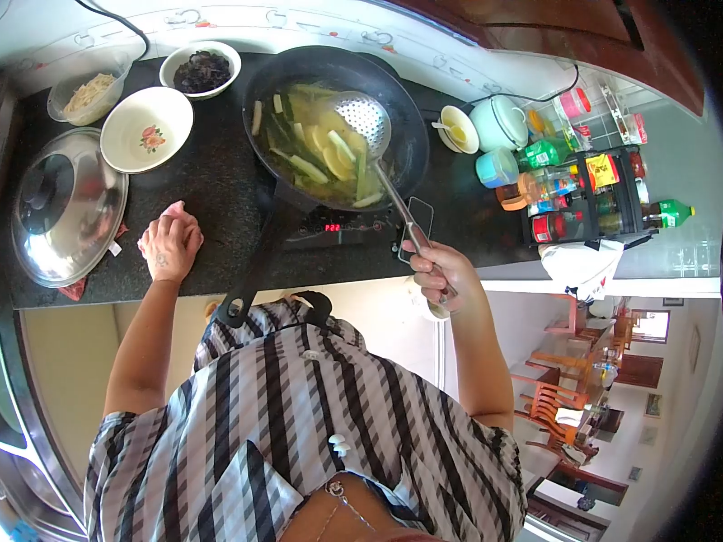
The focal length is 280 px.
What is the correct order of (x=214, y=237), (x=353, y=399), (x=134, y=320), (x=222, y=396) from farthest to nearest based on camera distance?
(x=214, y=237) > (x=134, y=320) > (x=353, y=399) > (x=222, y=396)

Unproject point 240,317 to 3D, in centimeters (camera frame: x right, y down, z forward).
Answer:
(-14.5, 5.7, 31.0)

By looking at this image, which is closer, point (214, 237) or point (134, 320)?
point (134, 320)

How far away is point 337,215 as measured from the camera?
514 millimetres

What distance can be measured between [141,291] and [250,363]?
0.348 m

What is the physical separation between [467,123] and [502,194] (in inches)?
10.15

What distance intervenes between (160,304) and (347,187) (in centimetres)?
36.7

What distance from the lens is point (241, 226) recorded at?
0.483 metres

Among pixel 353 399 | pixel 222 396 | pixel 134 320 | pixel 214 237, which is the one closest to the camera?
pixel 222 396

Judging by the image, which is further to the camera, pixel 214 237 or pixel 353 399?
pixel 214 237

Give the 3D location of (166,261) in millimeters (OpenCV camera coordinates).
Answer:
(-312, -16, 368)

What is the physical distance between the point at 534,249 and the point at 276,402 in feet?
3.469

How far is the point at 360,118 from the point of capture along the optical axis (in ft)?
1.573

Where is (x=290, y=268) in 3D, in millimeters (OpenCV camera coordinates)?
(-139, -5, 529)

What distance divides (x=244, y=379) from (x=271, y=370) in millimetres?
26

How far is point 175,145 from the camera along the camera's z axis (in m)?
0.403

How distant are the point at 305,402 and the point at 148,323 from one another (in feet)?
0.945

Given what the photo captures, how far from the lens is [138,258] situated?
1.259 feet

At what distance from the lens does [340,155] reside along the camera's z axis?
1.506ft

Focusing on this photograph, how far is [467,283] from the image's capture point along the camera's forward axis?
0.360 m

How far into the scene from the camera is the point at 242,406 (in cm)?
17.8

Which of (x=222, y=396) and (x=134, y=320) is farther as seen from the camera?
(x=134, y=320)

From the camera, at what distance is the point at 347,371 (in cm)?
24.5
